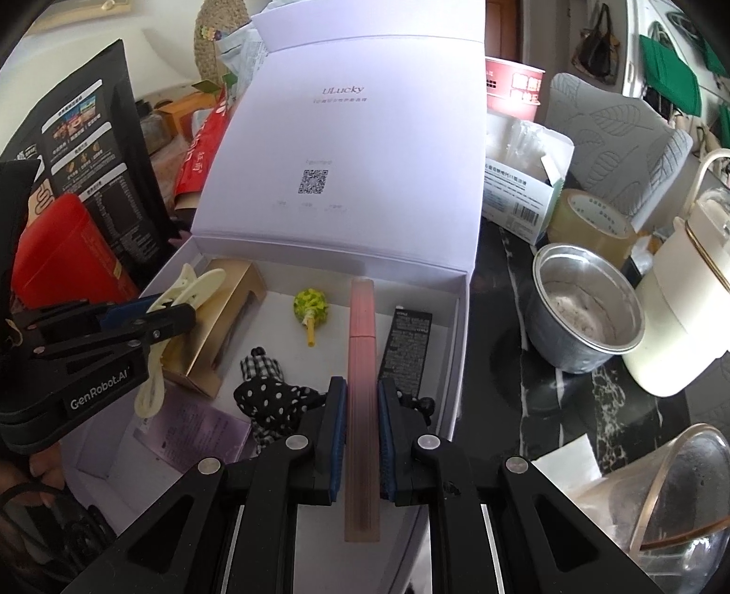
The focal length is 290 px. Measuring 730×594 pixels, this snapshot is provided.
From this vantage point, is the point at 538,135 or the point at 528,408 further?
the point at 538,135

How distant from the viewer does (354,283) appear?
0.162 metres

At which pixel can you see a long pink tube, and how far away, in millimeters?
(361, 364), 126 millimeters

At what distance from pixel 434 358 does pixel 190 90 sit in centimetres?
53.9

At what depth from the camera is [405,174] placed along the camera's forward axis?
17.2cm

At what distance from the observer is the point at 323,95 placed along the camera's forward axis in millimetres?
194

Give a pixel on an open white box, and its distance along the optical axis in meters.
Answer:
(462, 317), 0.145 meters

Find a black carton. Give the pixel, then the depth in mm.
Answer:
(408, 347), 171 mm

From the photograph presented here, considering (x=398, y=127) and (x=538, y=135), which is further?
(x=538, y=135)

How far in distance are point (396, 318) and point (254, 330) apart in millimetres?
108

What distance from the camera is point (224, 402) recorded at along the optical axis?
0.171 meters

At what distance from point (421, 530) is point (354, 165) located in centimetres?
20.4

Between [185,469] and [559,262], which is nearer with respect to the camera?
[185,469]

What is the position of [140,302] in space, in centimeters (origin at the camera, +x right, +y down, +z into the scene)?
(-14.6, 0.2, 14.7)

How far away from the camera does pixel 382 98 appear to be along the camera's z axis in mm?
181

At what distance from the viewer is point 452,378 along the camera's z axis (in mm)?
127

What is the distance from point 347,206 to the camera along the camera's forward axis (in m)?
0.179

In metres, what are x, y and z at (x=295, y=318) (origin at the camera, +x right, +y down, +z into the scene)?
(-0.053, 0.016, 0.214)

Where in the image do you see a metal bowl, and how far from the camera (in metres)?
(583,309), 0.192 metres

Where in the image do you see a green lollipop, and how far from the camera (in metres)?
(311,307), 0.195 metres

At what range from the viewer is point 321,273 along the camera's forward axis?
0.200 metres

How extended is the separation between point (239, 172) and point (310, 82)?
10.3cm
